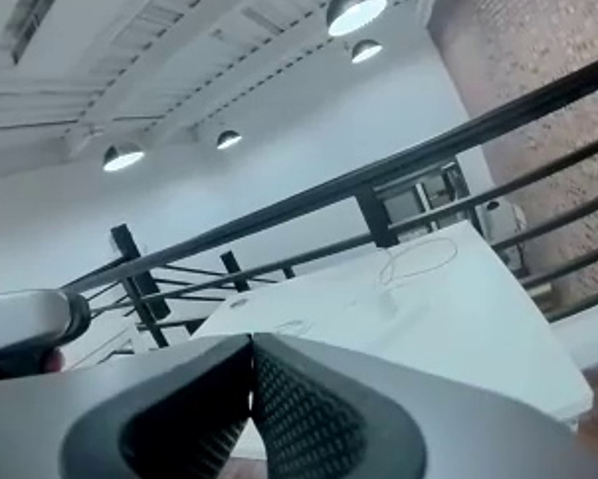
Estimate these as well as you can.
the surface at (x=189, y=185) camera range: 6.08 metres
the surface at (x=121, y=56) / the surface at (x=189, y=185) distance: 3.74 metres
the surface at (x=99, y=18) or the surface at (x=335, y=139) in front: the surface at (x=99, y=18)
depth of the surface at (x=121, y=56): 2.47 metres
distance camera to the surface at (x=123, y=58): 2.52 metres
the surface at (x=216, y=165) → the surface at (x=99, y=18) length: 5.51 metres
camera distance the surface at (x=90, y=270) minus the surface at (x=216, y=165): -3.14 metres
